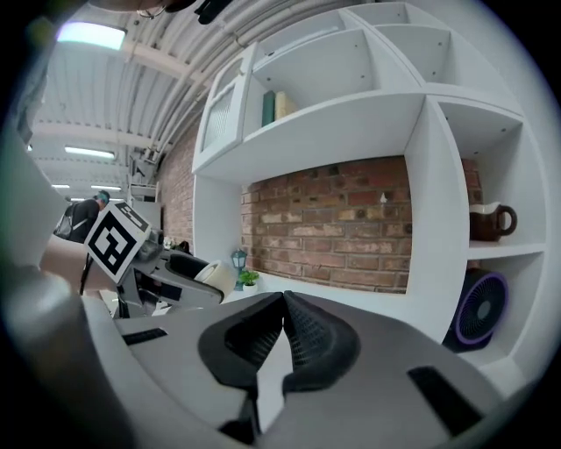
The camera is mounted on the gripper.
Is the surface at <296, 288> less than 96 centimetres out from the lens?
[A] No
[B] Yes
B
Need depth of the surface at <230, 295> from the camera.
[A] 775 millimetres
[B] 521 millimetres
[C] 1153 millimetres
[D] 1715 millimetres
B
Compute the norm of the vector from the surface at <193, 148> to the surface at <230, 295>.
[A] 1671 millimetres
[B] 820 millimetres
A
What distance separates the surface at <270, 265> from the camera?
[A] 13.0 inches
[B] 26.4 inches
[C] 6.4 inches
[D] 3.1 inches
B
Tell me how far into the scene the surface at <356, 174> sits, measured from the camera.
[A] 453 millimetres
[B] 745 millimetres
A
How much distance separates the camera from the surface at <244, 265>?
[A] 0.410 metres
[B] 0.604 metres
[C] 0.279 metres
B
